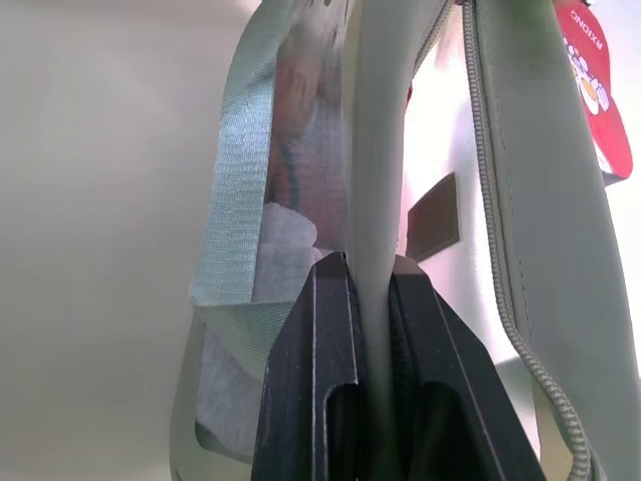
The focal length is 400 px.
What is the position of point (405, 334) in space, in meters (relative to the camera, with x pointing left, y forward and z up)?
(-0.014, 0.062, -0.015)

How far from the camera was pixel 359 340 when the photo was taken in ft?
0.201

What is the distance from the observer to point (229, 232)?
121 mm

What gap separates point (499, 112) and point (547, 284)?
0.155 ft

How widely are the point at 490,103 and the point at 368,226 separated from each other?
0.205ft

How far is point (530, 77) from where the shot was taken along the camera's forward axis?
0.361 ft

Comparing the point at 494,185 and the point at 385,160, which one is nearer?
the point at 385,160

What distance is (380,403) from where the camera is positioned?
2.60 inches

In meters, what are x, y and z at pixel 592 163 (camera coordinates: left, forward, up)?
(-0.073, 0.103, 0.020)

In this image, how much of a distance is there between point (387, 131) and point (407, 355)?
41 mm

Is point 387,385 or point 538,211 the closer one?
point 387,385

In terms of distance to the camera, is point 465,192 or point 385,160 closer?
point 385,160

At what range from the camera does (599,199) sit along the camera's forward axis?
3.93 inches

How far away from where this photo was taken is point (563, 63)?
0.110 meters

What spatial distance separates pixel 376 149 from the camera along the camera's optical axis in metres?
0.074

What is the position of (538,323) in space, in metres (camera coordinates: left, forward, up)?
(-0.052, 0.092, -0.019)

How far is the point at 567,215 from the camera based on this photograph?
100 mm

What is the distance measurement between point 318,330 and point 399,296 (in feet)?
0.051

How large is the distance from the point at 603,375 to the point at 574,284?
2.1 centimetres

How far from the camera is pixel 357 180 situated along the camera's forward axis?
0.073 m
